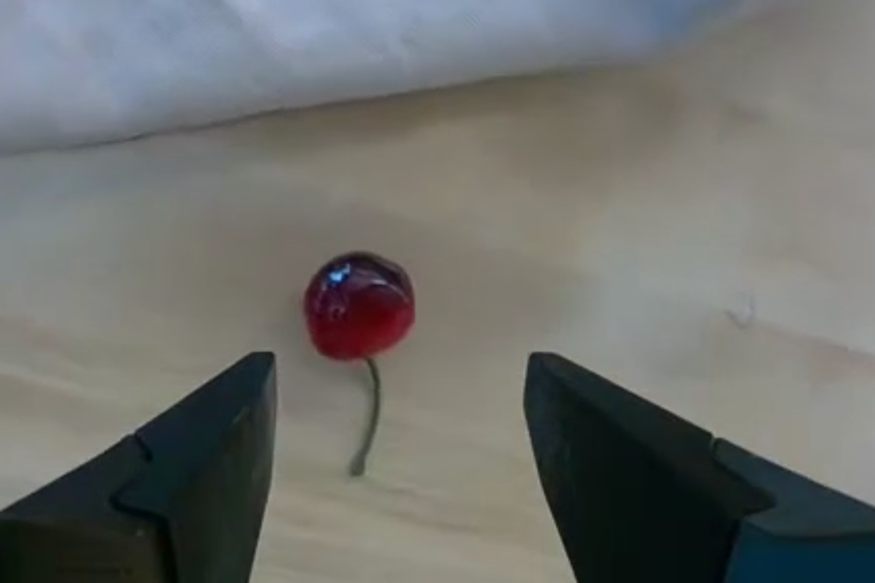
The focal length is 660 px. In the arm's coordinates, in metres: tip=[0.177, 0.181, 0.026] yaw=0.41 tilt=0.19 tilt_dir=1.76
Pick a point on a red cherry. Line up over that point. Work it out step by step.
Red cherry: pixel (358, 307)
Going straight down, the gripper lands at: (399, 344)
Offset right in the image ≈ -0.008 m
Offset up in the image ≈ 0.008 m
Image right, in the arm's axes = (cos(yaw), sin(yaw)) = (cos(0.41), sin(0.41)) = (0.917, 0.399)
Image up, in the arm's axes = (-sin(yaw), cos(yaw)) = (-0.399, 0.917)
Move = offset right * image right + offset up * image up = -0.008 * (0.917, 0.399) + 0.008 * (-0.399, 0.917) = (-0.011, 0.004) m
Goal = tip + move = (0.177, 0.181) + (-0.011, 0.004) = (0.166, 0.185) m
Distance to move = sqrt((-0.011)^2 + 0.004^2) = 0.012 m
Lined up to begin with (within 0.02 m)? 0.012 < 0.02, so yes
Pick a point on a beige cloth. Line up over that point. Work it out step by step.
Beige cloth: pixel (307, 1)
Going straight down, the gripper lands at: (399, 344)
Offset right in the image ≈ -0.018 m
Offset up in the image ≈ 0.067 m
Image right, in the arm's axes = (cos(yaw), sin(yaw)) = (cos(0.41), sin(0.41)) = (0.917, 0.399)
Image up, in the arm's axes = (-sin(yaw), cos(yaw)) = (-0.399, 0.917)
Move = offset right * image right + offset up * image up = -0.018 * (0.917, 0.399) + 0.067 * (-0.399, 0.917) = (-0.043, 0.054) m
Goal = tip + move = (0.177, 0.181) + (-0.043, 0.054) = (0.134, 0.235) m
Distance to move = sqrt((-0.043)^2 + 0.054^2) = 0.069 m
Lined up to begin with (within 0.02 m)? 0.069 >= 0.02, so no
